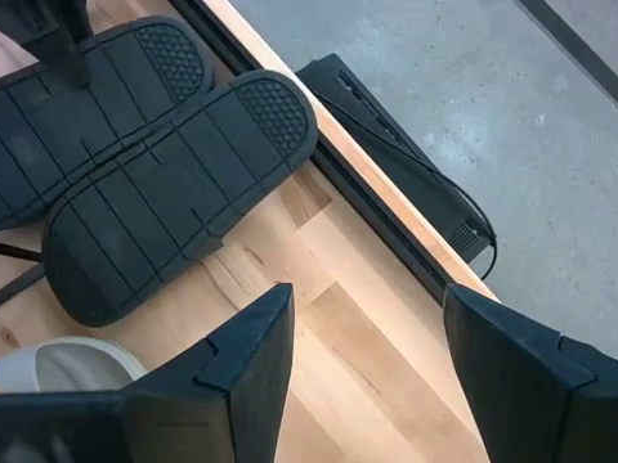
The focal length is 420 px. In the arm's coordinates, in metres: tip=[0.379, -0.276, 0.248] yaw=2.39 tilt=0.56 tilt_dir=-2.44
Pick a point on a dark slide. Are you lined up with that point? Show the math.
Dark slide: pixel (26, 133)
Where the gripper would land: (330, 306)
Error right in the image ~ -0.223 m
Error up in the image ~ 0.120 m
Image right, in the arm's axes = (cos(yaw), sin(yaw)) = (cos(2.39), sin(2.39)) = (-0.731, 0.683)
Image up, in the arm's axes = (-sin(yaw), cos(yaw)) = (-0.683, -0.731)
Move = error right * image right + error up * image up = -0.223 * (-0.731, 0.683) + 0.120 * (-0.683, -0.731) = (0.081, -0.240) m
New position = tip + move = (0.379, -0.276) + (0.081, -0.240) = (0.460, -0.516) m
Distance to move = sqrt(0.081**2 + (-0.240)**2) = 0.253 m
Lined up (within 0.02 m)? 0.253 >= 0.02, so no
